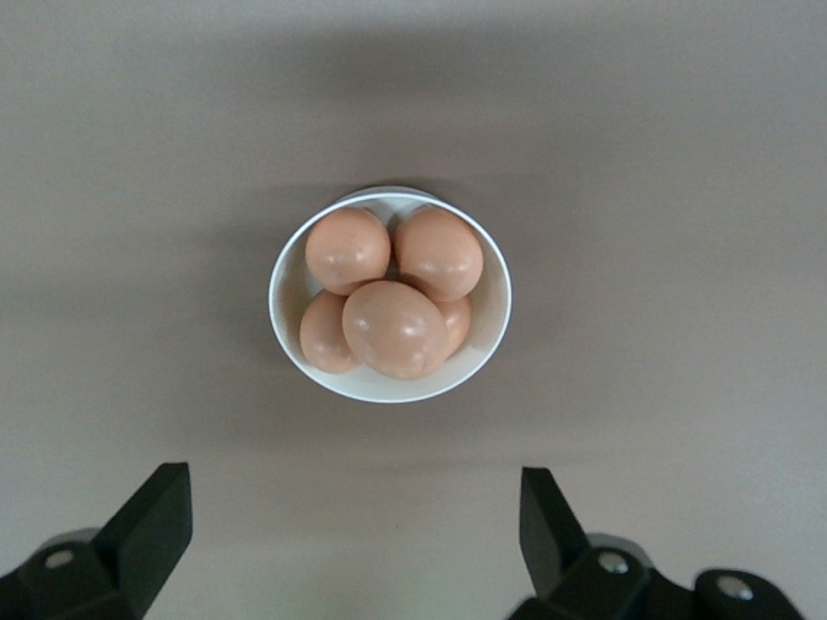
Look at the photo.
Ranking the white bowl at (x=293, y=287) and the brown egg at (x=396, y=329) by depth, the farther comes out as the white bowl.
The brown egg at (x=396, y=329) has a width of 0.05 meters.
